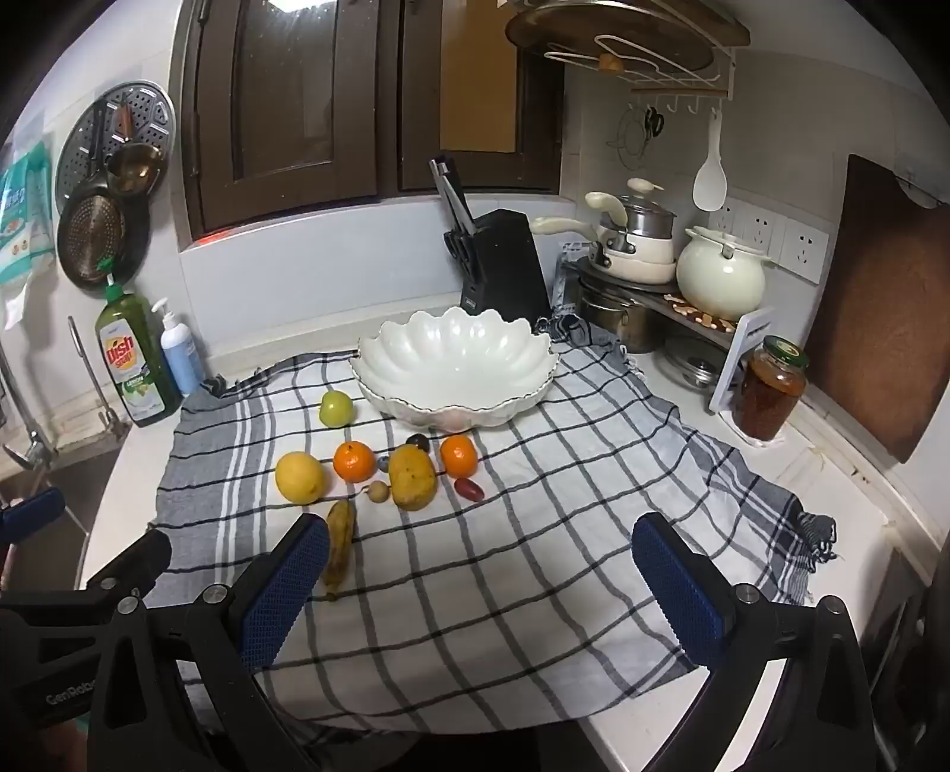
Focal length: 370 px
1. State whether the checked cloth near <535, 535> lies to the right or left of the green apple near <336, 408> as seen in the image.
Right.
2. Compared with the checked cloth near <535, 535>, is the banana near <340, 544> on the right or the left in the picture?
Left.
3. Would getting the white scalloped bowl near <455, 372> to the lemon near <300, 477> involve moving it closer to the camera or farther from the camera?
Closer.
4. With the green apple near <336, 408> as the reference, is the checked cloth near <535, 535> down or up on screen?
Down.
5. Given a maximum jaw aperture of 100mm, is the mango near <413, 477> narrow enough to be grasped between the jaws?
Yep.
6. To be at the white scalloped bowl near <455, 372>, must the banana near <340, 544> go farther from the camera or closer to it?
Farther.
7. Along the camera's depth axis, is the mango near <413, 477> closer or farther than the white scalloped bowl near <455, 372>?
Closer.
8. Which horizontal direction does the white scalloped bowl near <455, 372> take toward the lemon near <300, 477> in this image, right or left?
Left.
